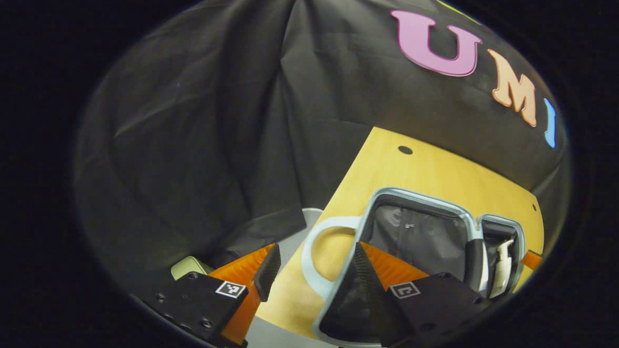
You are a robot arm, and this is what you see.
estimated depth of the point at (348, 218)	24.4 cm
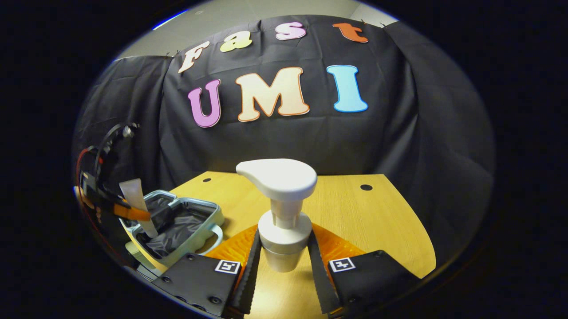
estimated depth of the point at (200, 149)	87.5 cm
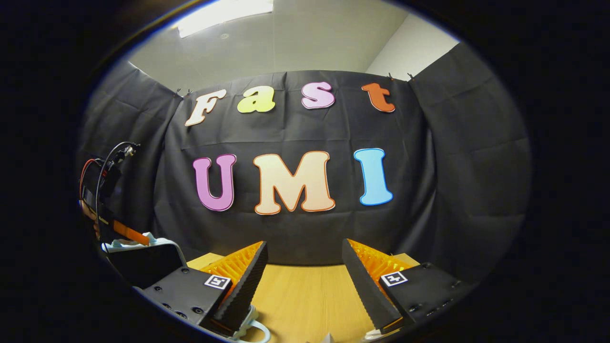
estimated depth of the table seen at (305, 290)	45.8 cm
